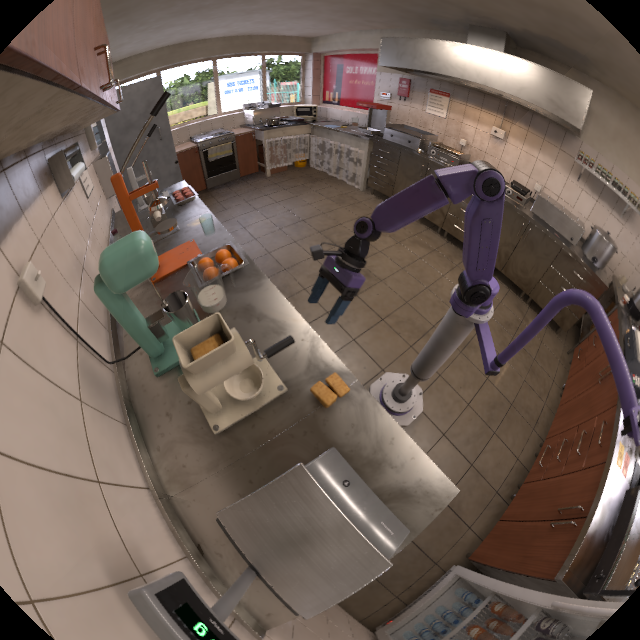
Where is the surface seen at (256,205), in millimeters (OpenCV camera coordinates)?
(-825, -1487, 2954)

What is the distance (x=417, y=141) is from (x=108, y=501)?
3461mm

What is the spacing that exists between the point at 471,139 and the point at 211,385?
3448 mm

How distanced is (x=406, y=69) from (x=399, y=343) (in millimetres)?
3357

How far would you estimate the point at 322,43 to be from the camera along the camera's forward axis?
2.44 metres

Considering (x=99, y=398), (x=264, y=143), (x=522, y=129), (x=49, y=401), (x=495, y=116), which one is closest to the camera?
(x=49, y=401)

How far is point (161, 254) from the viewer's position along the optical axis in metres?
1.04

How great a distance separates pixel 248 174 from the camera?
12.099 ft

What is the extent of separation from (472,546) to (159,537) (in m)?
1.68

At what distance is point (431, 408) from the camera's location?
147.3 centimetres

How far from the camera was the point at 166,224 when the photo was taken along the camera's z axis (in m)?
0.86

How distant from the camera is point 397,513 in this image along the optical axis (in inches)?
18.63

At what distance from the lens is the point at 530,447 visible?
1228 millimetres

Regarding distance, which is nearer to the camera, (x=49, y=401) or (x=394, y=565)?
(x=49, y=401)

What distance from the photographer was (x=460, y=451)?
4.213 ft

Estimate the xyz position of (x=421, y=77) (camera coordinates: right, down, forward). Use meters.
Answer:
(1.300, -3.107, 1.938)

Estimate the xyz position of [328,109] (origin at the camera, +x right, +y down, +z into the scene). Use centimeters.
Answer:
(15.5, -384.0, 344.2)

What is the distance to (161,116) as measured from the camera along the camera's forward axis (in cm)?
192.1

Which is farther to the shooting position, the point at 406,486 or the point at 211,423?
the point at 211,423

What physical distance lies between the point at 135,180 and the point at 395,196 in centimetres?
178.6

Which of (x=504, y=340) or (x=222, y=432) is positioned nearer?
(x=222, y=432)

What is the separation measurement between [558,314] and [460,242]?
1457 millimetres

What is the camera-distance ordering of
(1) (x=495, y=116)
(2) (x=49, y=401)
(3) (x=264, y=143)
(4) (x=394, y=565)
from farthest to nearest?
(3) (x=264, y=143)
(1) (x=495, y=116)
(4) (x=394, y=565)
(2) (x=49, y=401)
